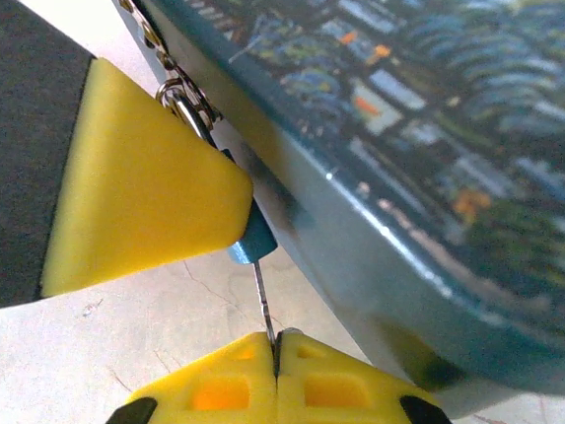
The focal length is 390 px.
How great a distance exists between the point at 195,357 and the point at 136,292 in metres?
0.043

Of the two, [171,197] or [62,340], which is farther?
[62,340]

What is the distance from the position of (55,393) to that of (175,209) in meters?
0.146

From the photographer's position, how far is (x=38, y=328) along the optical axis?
18.0cm

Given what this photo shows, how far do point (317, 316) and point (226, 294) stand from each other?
3.7 cm

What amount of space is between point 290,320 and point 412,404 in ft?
0.249

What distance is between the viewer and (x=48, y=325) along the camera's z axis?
17.8 cm

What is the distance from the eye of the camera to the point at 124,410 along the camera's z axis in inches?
2.39

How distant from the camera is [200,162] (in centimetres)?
7.0

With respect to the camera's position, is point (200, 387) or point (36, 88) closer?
point (36, 88)

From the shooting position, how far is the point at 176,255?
70 mm

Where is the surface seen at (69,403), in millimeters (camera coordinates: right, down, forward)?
(-88, 80, 157)

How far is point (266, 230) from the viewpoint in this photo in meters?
0.092

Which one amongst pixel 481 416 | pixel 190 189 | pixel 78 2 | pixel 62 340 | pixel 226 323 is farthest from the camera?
pixel 78 2

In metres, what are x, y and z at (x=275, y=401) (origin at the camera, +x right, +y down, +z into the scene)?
(-0.001, 0.031, 0.063)

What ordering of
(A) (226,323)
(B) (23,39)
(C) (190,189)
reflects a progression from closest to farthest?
(B) (23,39) < (C) (190,189) < (A) (226,323)

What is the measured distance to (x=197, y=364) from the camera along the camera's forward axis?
2.97 inches

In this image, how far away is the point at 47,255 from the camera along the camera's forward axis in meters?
0.053

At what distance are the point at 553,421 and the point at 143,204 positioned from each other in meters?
0.113

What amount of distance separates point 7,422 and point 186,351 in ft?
0.313

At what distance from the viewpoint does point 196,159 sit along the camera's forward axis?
0.069 metres

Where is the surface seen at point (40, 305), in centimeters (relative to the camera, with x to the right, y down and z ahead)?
(-11.9, 4.6, 18.6)
